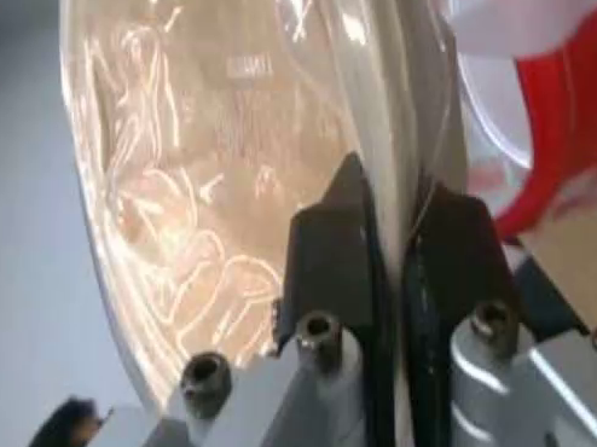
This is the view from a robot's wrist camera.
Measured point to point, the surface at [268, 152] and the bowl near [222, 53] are 3 centimeters apart.
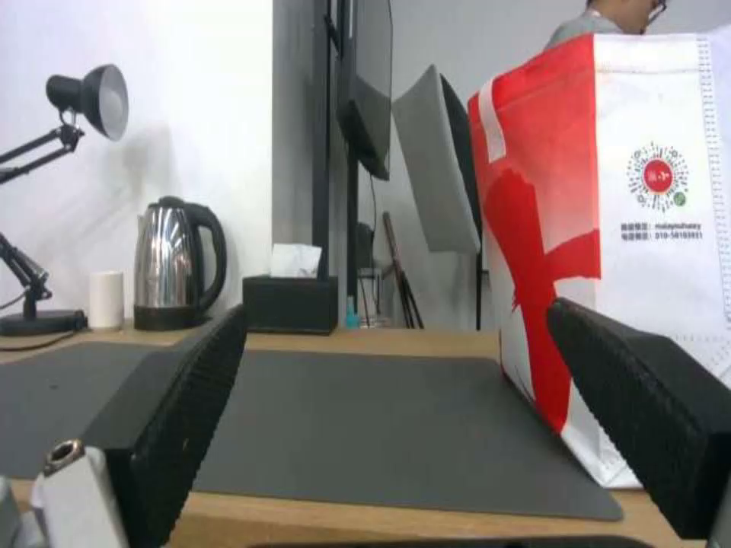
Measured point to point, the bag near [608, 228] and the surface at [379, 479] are 23 centimeters apart.
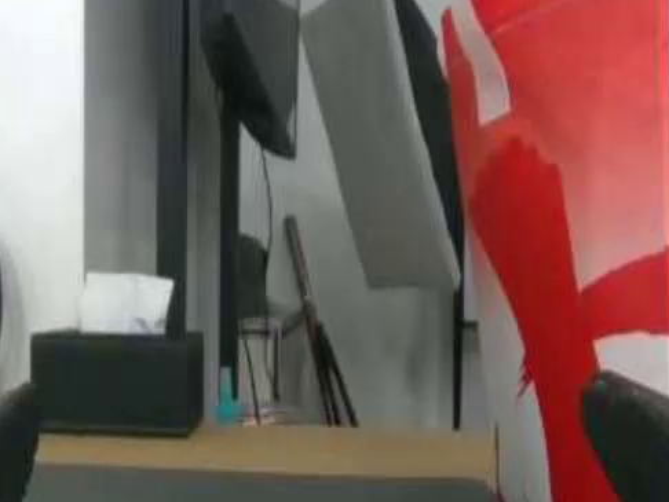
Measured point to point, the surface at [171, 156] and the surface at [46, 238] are 21 centimeters apart.
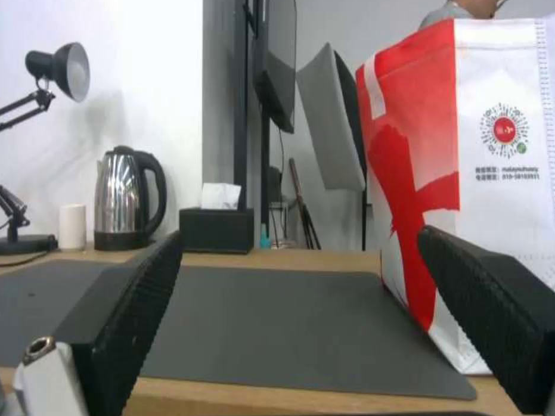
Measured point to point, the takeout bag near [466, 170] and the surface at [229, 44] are 103 centimeters apart.
